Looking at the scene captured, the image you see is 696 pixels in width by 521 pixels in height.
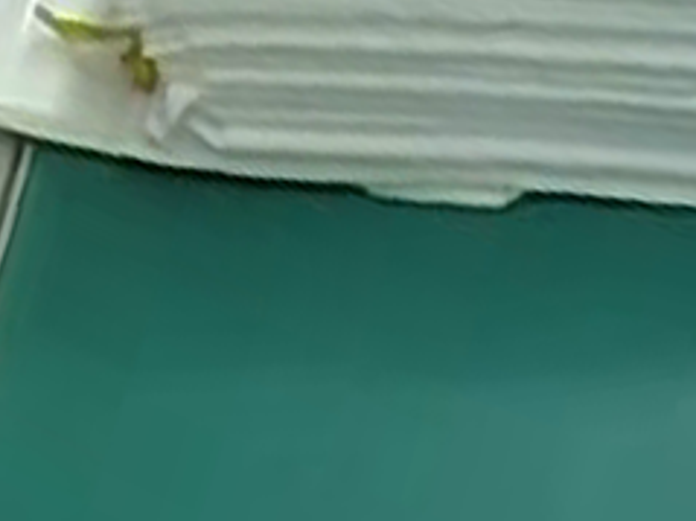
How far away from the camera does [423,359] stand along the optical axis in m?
0.465

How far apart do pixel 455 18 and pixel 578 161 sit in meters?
0.042

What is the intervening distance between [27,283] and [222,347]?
1.84 inches

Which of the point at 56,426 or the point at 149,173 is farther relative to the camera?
the point at 149,173

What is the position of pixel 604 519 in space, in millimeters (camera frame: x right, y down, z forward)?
(52, 53, 463)

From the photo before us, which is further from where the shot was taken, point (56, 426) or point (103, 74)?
point (103, 74)

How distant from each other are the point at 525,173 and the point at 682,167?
0.109ft

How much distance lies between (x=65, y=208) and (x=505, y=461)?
11.3 centimetres

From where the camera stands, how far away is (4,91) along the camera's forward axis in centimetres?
50.6

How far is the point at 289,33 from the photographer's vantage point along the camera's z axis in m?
0.478

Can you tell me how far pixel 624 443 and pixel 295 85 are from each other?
0.102 meters

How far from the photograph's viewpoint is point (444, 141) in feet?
1.586

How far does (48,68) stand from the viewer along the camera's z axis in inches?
20.10

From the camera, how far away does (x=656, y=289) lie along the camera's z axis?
483mm

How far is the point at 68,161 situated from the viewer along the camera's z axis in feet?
1.649

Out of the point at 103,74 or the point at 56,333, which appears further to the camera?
the point at 103,74

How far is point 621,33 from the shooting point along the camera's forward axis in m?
0.469

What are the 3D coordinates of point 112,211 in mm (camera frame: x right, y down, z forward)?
(-53, -11, 495)

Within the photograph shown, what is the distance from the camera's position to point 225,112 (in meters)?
0.484

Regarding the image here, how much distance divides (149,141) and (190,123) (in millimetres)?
11

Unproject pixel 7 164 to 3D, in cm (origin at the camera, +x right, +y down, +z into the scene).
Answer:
(-7.7, -2.2, 50.1)
